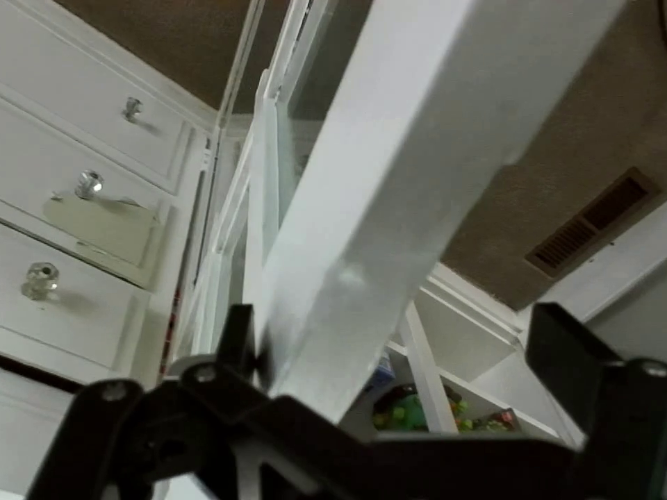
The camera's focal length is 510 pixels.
Measured from the camera, the closer of the spot at (165, 276) and the spot at (663, 164) is the spot at (165, 276).
The distance from the camera to the spot at (652, 71) is 1116 mm.
From the lens, the spot at (589, 260) is about 1447 mm away.
